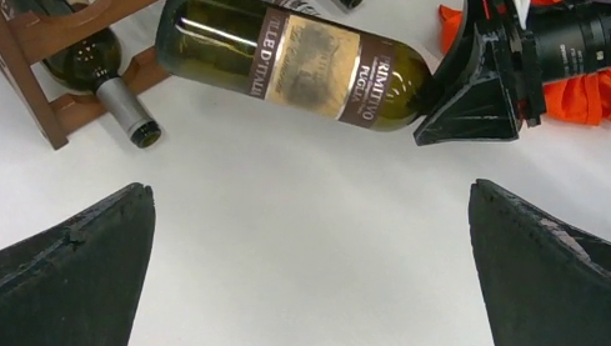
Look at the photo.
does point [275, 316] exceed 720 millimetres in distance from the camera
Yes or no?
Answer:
no
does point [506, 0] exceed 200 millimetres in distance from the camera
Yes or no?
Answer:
yes
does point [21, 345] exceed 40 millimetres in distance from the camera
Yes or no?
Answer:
yes
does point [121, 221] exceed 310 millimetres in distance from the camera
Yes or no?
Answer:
no
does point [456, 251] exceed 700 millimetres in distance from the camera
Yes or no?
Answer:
no
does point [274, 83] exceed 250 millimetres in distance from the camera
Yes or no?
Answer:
yes
